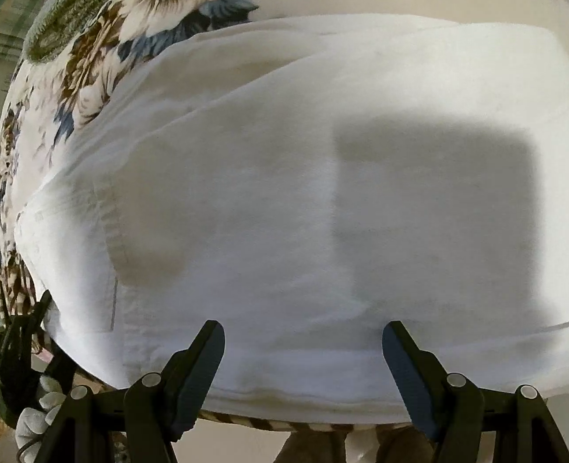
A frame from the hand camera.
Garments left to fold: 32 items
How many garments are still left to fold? 32 items
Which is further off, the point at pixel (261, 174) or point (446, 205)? point at pixel (261, 174)
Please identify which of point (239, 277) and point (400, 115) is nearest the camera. point (400, 115)
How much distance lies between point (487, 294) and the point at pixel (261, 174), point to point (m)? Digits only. 0.120
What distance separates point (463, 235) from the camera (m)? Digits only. 0.099
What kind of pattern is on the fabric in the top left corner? A floral print
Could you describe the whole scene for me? A large piece of white cloth is spread out over a surface, with a patterned fabric showing at the upper left. Black gripper fingers reach in from the bottom edge, and a soft shadow falls across the right side of the cloth. Another dark mechanical part is visible at the lower left.
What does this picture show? It shows a white piece of fabric laid out flat, seen from above with black gripper fingers at the bottom of the view.
